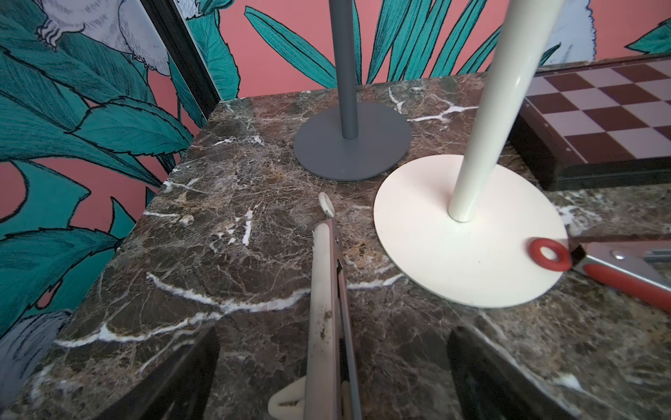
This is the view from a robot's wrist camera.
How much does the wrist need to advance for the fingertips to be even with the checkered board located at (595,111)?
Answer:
Approx. 15.9 cm.
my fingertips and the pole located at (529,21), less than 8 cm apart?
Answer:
no
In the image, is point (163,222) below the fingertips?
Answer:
No.
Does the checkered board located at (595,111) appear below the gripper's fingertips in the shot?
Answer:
No.
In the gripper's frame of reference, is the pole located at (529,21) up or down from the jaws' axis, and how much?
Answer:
Move the gripper 10.7 cm up.
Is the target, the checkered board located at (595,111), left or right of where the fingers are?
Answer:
Right, as far as I can tell.
